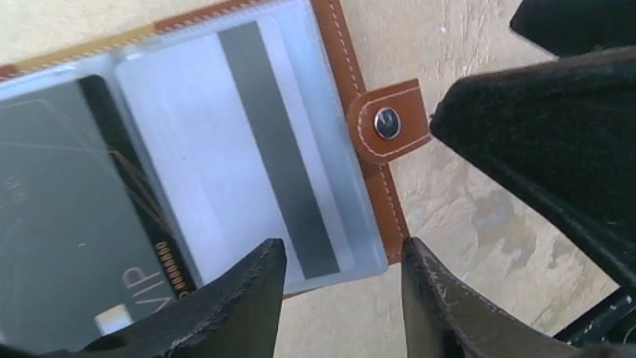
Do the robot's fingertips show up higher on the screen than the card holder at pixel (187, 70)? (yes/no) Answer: No.
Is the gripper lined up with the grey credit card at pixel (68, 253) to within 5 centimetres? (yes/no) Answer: No.
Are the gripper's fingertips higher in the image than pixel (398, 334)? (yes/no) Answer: Yes.
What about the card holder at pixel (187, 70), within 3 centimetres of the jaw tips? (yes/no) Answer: No.
